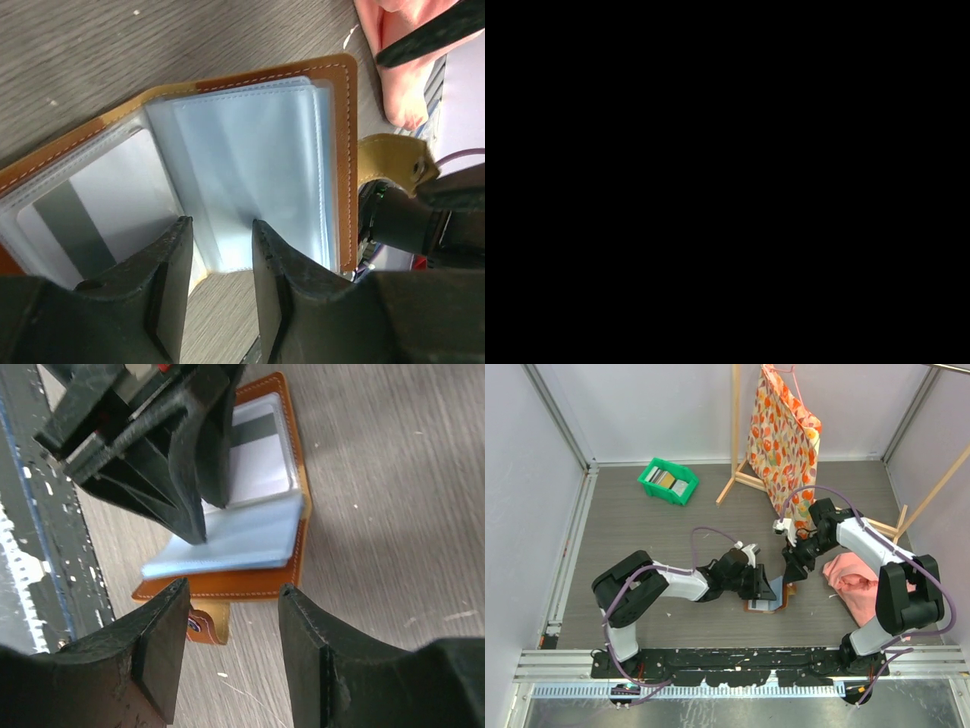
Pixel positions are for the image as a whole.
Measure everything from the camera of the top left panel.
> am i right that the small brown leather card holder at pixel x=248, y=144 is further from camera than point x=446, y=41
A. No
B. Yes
B.
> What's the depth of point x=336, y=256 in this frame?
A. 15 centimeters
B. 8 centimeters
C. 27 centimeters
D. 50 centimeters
A.
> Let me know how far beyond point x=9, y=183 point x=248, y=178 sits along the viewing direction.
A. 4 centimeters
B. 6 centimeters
A.
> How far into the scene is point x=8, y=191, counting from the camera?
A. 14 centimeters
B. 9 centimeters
B.
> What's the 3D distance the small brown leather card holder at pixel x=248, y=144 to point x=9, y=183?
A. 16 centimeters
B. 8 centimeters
B.
